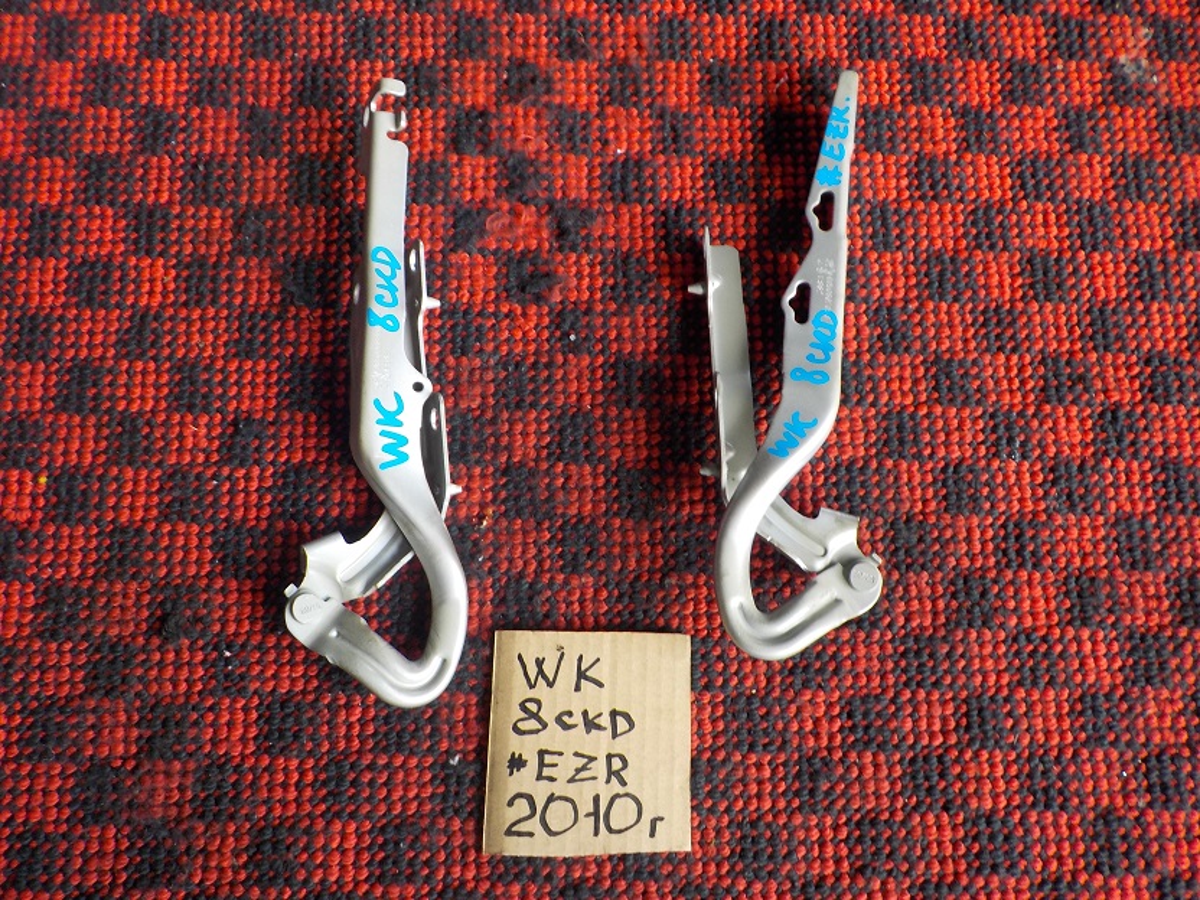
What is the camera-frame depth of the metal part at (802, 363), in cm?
58.0
